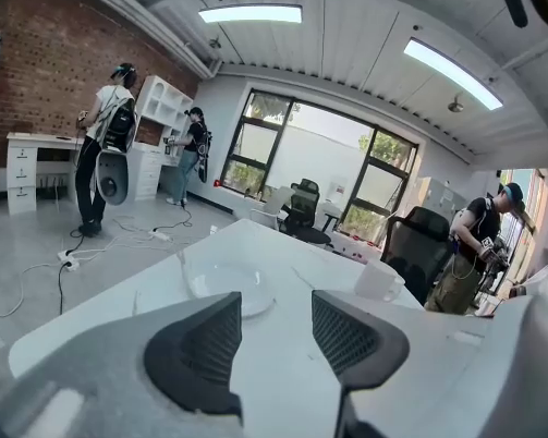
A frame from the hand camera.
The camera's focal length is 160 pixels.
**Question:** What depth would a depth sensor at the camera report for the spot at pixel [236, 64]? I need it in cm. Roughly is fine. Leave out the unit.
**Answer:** 246

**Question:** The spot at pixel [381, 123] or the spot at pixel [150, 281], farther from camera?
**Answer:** spot at pixel [381, 123]

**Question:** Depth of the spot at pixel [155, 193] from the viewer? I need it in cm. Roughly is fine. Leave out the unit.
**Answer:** 234

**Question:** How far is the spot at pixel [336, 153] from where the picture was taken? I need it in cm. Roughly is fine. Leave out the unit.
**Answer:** 283

